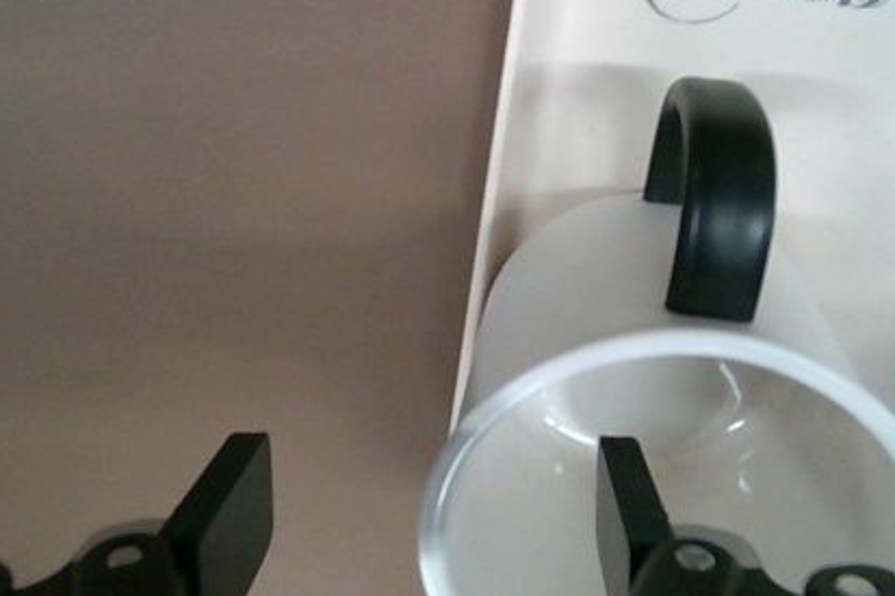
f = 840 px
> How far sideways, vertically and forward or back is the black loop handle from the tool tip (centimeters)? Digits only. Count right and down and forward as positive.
(5.0, -6.1, -1.5)
